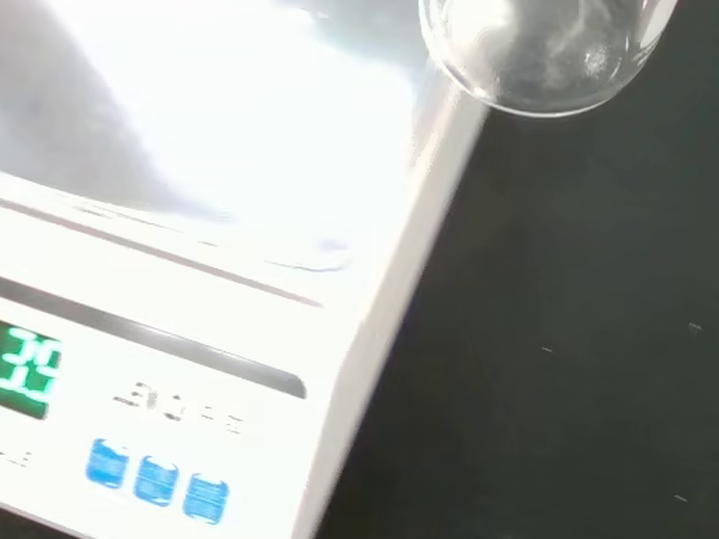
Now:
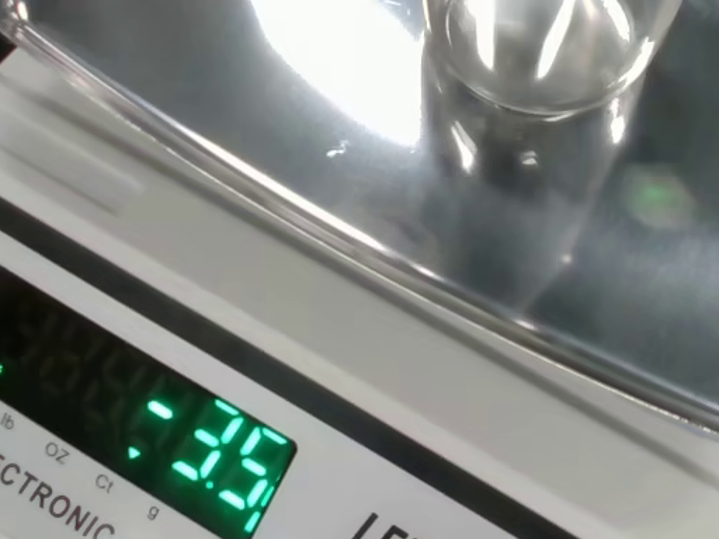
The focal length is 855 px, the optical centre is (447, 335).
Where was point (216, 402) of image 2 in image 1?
[11, 330]
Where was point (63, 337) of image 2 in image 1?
out of view
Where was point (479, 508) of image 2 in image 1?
[188, 358]
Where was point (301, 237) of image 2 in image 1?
[52, 217]
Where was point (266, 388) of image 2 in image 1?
[42, 314]
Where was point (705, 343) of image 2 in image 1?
[299, 224]
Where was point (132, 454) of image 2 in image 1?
out of view
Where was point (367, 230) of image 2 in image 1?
[82, 198]
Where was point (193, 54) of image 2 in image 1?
out of view
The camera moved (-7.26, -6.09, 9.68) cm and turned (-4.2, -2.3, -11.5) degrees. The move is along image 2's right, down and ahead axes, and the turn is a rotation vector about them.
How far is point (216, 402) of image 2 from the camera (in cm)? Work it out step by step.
In image 1: (11, 330)
Lens distortion: small
Corrected for the turn = (11, 330) rotated by (4.2, 2.3, 11.5) degrees = (66, 186)
Shift in y = 186 − 402 = -216 px
Pixels from centre = 186 − 335 = -149 px
Depth = (focal length × move down − pixels from centre × move ahead) ÷ shift = (855 × (-6.09) − (-149) × 9.68) ÷ (-216) = (-5206.95 − (-1442.32)) ÷ (-216) = -3764.63 ÷ (-216) = 17.4 cm
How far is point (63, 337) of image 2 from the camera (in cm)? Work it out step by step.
In image 1: out of view, so can't triangulate
Estimated depth ≈ 18.2 cm
